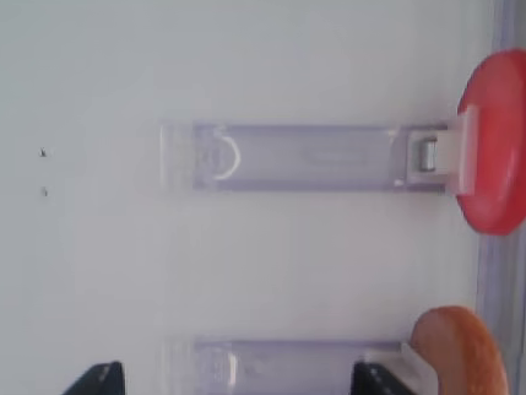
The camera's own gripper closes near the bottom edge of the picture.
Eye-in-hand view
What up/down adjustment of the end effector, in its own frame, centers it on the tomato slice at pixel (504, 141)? Up 2.2 centimeters
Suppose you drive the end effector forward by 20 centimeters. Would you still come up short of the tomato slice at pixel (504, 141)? No
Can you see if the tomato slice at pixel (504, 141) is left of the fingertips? No
